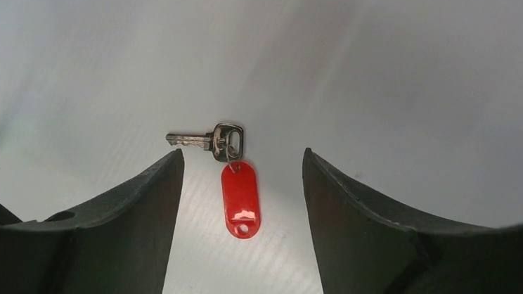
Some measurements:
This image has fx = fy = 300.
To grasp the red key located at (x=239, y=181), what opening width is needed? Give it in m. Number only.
0.022
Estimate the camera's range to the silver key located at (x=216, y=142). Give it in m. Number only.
0.196
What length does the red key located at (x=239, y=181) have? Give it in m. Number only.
0.050
